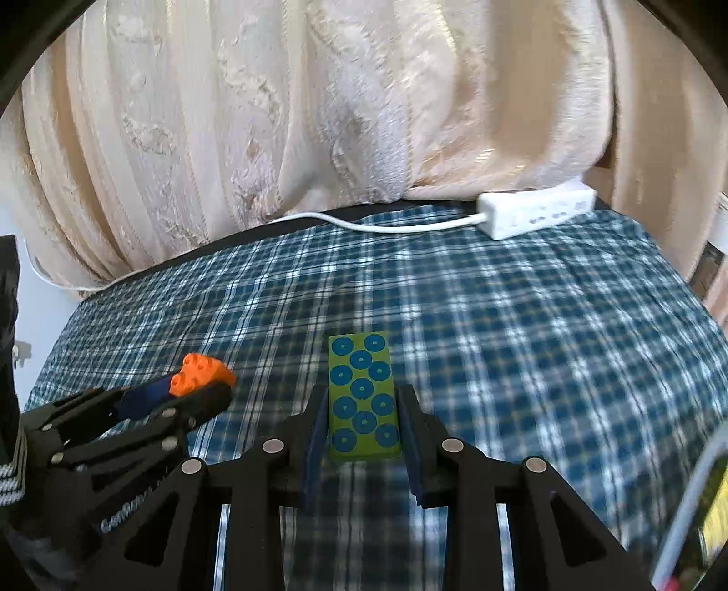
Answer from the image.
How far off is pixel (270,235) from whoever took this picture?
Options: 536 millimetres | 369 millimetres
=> 369 millimetres
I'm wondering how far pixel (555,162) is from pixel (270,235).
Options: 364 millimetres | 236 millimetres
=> 364 millimetres
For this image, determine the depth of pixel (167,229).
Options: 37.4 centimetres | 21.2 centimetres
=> 37.4 centimetres
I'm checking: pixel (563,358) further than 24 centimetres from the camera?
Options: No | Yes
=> No
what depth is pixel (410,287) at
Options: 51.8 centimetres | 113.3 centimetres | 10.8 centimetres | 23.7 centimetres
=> 23.7 centimetres
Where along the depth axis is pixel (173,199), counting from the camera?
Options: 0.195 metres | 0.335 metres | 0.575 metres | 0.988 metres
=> 0.335 metres
